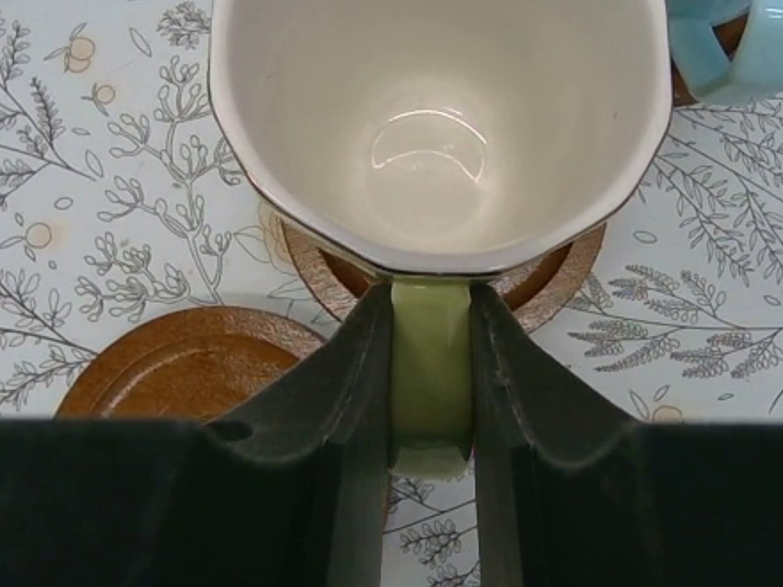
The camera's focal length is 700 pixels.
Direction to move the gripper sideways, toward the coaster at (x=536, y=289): right.
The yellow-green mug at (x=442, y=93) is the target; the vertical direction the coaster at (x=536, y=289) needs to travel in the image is up.
